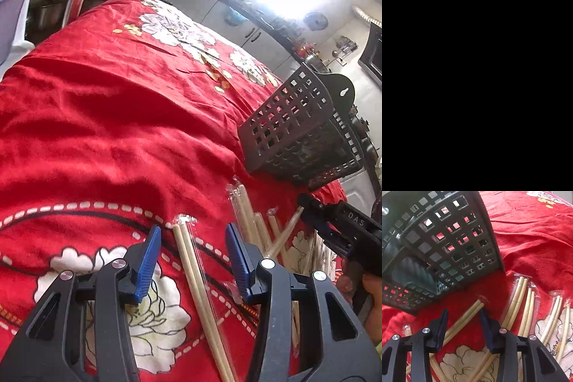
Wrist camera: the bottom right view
I'm wondering how far pixel (446,303) is from the dark grey perforated utensil basket seen at (440,242). Measure in millimeters. Roughly is fine. -> Between the dark grey perforated utensil basket seen at (440,242) and pixel (446,303), the distance is 91 mm.
I'm wondering how far pixel (410,316) is from pixel (493,325). Measure in millimeters. Roughly is fine. -> Between pixel (493,325) and pixel (410,316), the distance is 153 mm.
I'm wondering how far pixel (438,226) is from pixel (409,307). Measure in millimeters. Roughly is fine. -> Between pixel (409,307) and pixel (438,226), the distance is 136 mm.
I'm wondering how far pixel (452,297) is from pixel (415,234). Measure in millimeters. Roughly is fine. -> Between pixel (415,234) and pixel (452,297), the distance is 100 mm.
